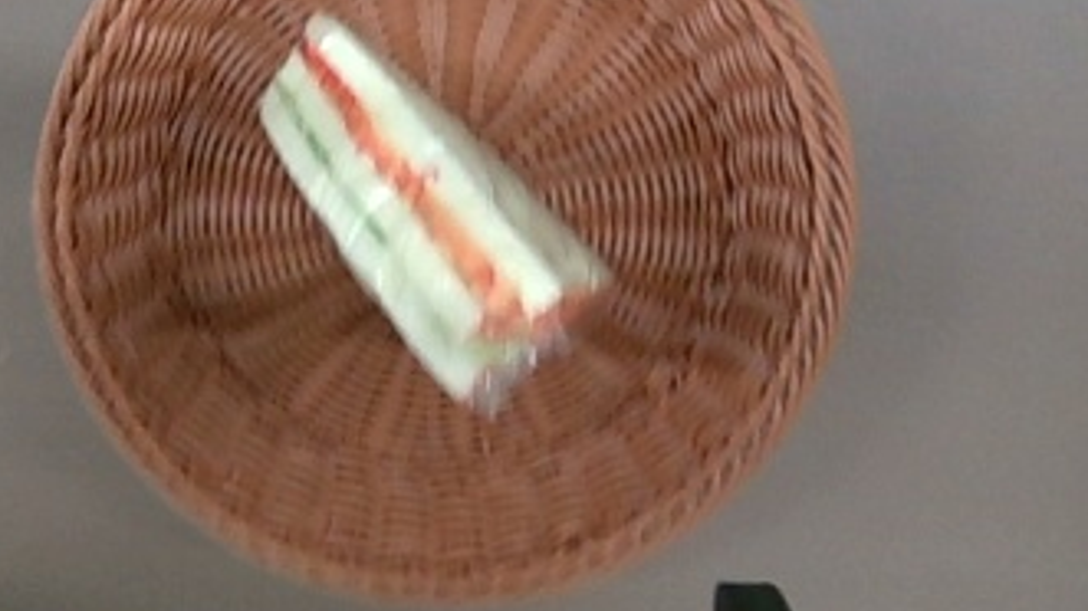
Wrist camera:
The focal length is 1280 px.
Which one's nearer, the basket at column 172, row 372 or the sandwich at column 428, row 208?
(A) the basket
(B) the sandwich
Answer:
B
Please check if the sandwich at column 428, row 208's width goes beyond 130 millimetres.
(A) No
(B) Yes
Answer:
A
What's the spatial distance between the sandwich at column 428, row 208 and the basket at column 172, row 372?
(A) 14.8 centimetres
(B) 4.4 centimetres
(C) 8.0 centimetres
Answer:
A
